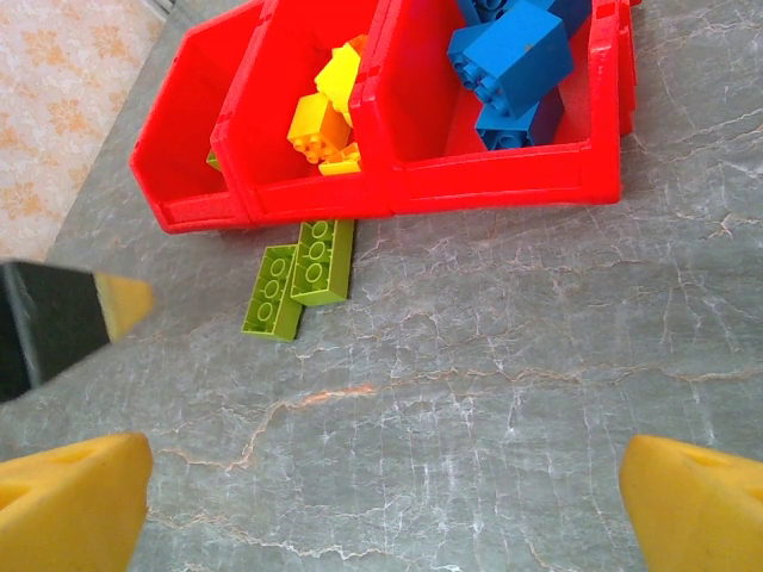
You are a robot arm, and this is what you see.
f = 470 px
How wide is the orange-yellow brick at (x=318, y=131) where the fingers would close on it?
Options: 24 mm | 39 mm
Answer:
39 mm
For my depth test, please say which of the orange-yellow brick at (x=318, y=131) and the blue lego at (x=502, y=131) is the farther object.
Options: the blue lego | the orange-yellow brick
Answer:
the orange-yellow brick
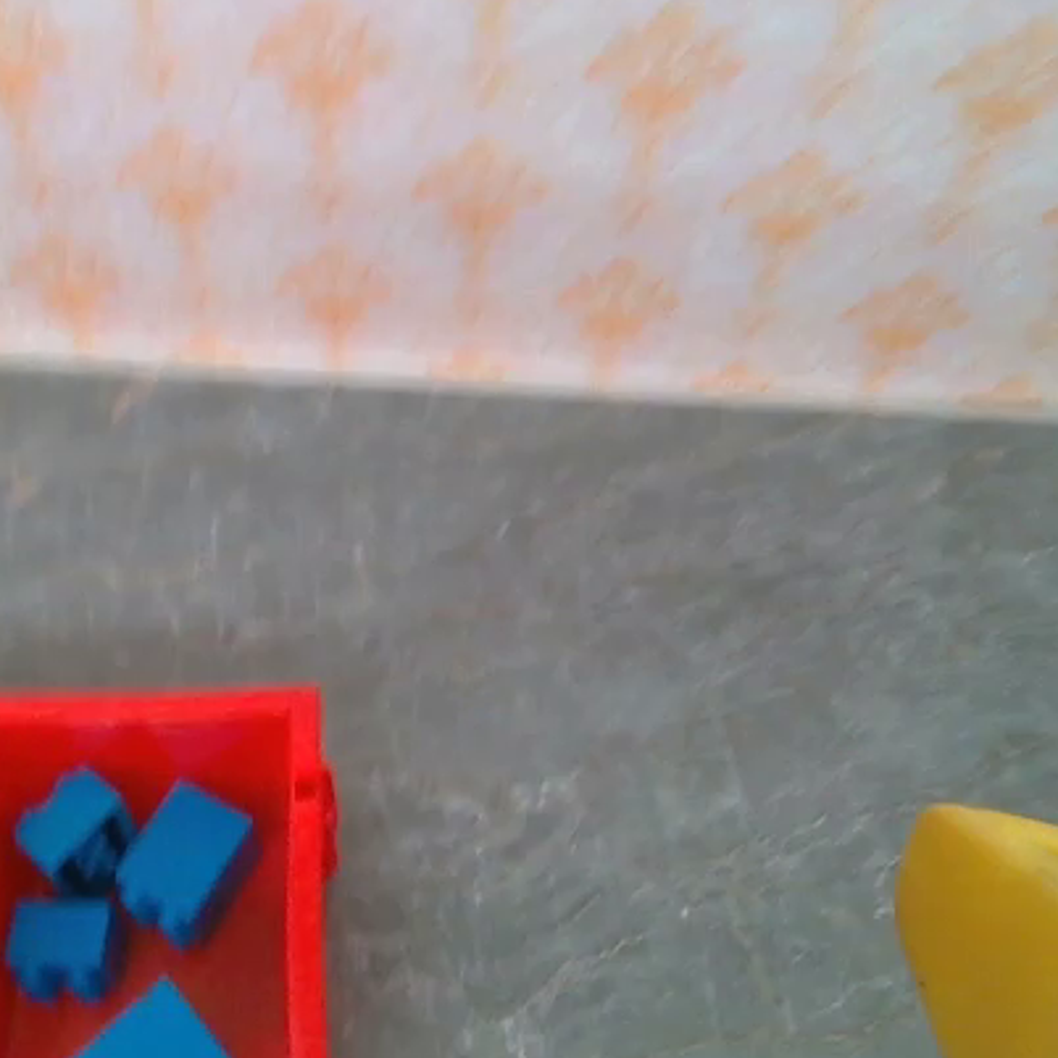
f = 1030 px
How wide is the small blue lego at (x=61, y=943) where the fingers would close on it?
Options: 21 mm | 37 mm
Answer:
37 mm
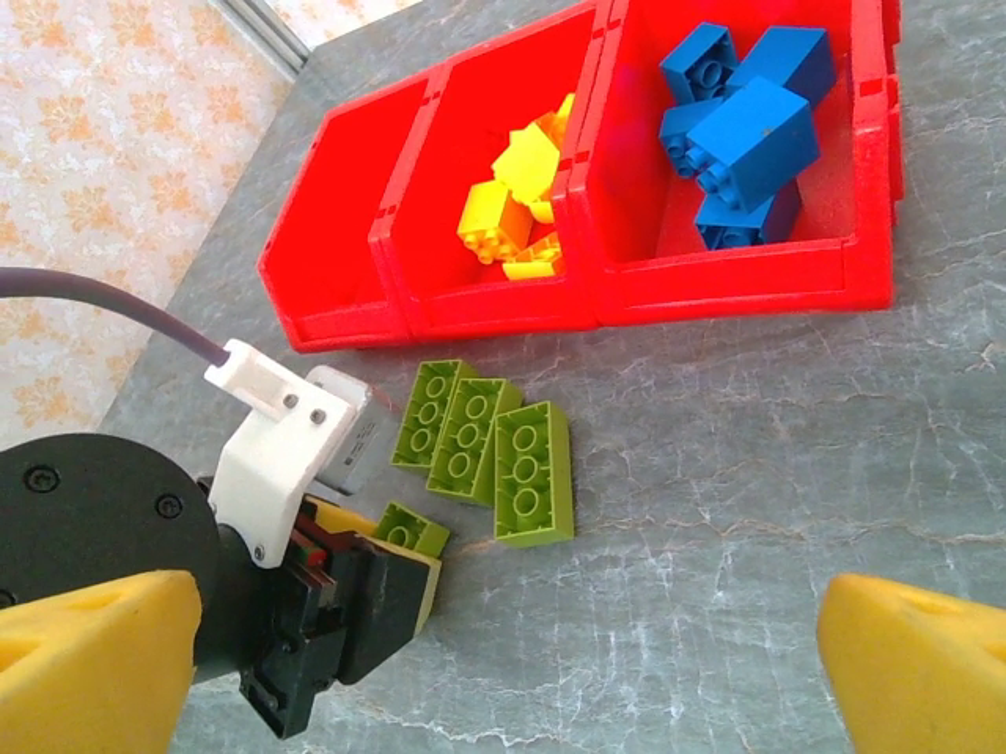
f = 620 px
How wide is the small blue brick at (x=700, y=66) where the fingers would close on it?
Options: 65 mm | 112 mm | 37 mm
Answer:
37 mm
